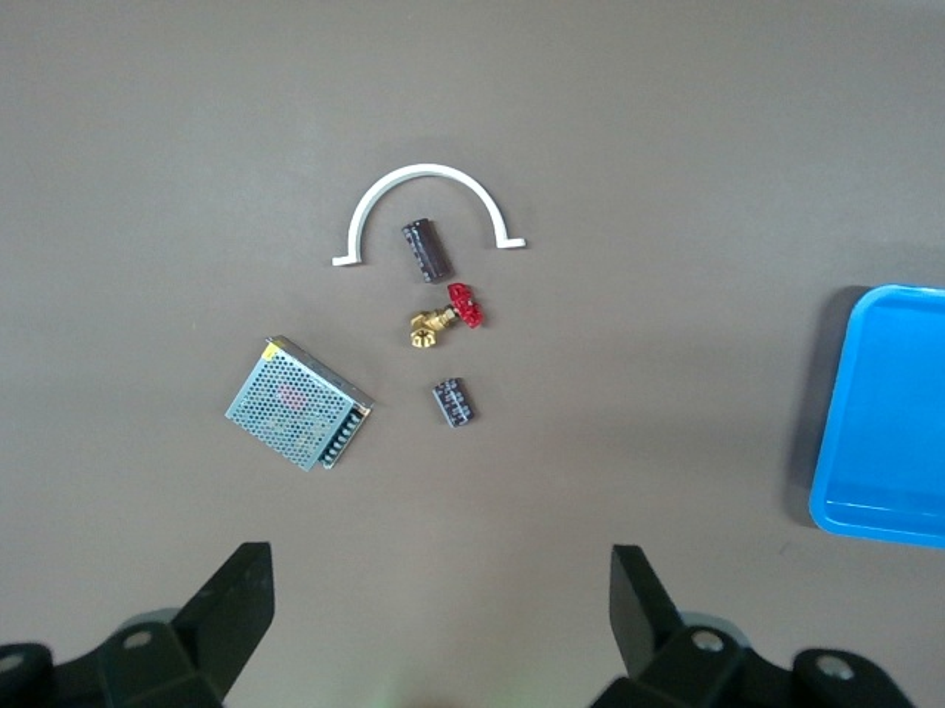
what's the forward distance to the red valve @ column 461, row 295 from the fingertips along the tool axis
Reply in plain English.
Looking down the gripper's axis, the fingertips are behind the red valve @ column 461, row 295 by 422 millimetres.
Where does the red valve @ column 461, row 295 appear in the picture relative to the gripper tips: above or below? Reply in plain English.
The red valve @ column 461, row 295 appears above the gripper tips in the picture.
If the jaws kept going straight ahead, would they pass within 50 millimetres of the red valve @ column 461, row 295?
Nope.
